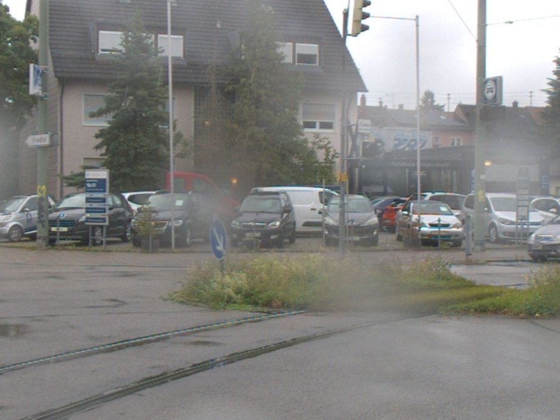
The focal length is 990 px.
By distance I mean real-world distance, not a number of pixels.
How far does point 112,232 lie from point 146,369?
23.1m

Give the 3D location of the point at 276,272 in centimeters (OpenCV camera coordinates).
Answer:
(-7, 90, 1480)

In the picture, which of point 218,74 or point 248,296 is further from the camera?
point 218,74

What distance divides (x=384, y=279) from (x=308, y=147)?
3144 cm

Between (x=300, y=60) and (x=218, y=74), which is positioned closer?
(x=218, y=74)

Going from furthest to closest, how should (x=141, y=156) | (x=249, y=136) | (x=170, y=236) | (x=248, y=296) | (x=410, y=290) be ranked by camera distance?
(x=249, y=136), (x=141, y=156), (x=170, y=236), (x=410, y=290), (x=248, y=296)

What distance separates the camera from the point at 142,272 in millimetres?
19731

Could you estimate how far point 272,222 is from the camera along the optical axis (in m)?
29.7

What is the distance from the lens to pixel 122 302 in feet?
45.7

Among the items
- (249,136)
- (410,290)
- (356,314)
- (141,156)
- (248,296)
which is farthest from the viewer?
(249,136)

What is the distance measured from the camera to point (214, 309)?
14208mm

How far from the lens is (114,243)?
3075 cm

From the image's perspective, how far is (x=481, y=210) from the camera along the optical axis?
101ft

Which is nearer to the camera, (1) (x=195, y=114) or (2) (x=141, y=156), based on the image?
(2) (x=141, y=156)

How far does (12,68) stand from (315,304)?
3084 cm

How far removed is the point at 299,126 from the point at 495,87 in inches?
756

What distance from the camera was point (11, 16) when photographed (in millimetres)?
46624

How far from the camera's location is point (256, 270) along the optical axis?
583 inches

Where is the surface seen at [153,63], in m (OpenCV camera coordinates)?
(-5.49, -6.03, 42.36)

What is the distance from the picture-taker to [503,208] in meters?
34.3

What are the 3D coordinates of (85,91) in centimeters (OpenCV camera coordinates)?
(-927, -539, 4658)

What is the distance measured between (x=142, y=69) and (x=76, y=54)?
18.1 feet

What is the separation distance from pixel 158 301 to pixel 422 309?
3762mm
